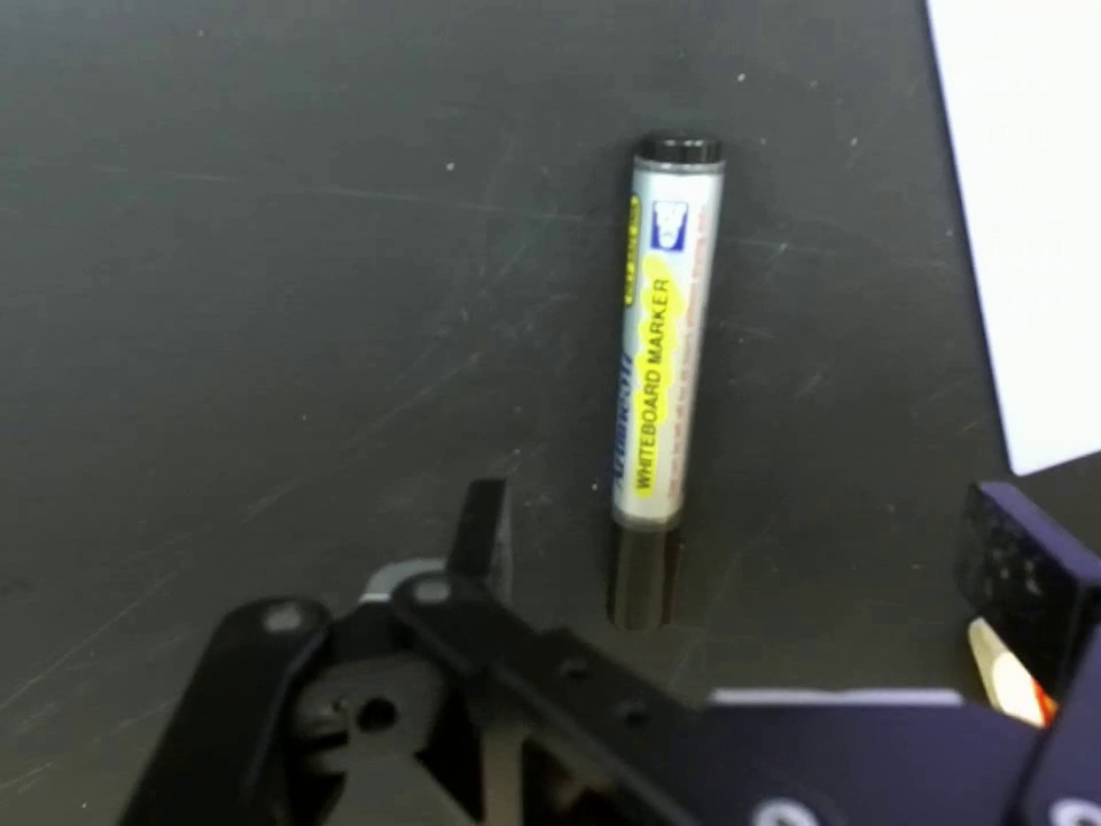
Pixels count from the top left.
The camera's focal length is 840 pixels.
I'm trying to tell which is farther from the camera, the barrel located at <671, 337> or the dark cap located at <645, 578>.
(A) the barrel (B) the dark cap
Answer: (B)
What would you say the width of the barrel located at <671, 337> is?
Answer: 1.8 cm
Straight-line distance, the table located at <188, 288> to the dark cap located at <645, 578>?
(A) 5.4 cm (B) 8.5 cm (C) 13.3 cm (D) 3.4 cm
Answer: (C)
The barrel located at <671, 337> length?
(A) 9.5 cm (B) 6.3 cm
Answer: (A)
